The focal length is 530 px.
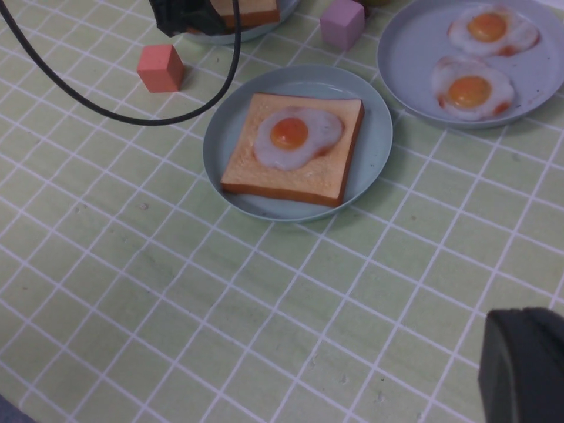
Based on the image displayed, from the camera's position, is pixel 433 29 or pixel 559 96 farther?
pixel 433 29

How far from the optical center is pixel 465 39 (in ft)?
1.807

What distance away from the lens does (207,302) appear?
46.6 cm

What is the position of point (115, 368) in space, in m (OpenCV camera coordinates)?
(-0.139, 0.131, 0.452)

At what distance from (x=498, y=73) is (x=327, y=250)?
0.246 metres

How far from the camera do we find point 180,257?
0.494 metres

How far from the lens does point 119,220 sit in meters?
0.529

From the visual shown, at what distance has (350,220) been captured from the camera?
479 mm

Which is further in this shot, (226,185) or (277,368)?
(226,185)

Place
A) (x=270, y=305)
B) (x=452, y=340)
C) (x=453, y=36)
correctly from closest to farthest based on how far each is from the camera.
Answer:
(x=452, y=340) < (x=270, y=305) < (x=453, y=36)

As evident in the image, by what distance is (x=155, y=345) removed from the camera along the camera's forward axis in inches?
17.93

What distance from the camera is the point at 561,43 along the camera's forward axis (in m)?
0.516

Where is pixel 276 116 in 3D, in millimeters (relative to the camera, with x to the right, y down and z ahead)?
(-5, -94, 528)

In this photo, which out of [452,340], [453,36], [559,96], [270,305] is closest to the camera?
[452,340]

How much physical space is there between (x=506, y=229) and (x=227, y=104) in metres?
0.298

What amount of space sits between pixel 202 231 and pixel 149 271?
0.060m

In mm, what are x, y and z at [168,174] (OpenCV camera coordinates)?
(-115, -38, 547)

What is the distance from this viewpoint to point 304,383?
41.4cm

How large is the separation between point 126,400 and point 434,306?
0.260 m

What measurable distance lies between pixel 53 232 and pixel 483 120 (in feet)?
1.405

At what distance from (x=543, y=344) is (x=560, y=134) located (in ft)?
1.497

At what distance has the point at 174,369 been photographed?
1.447ft
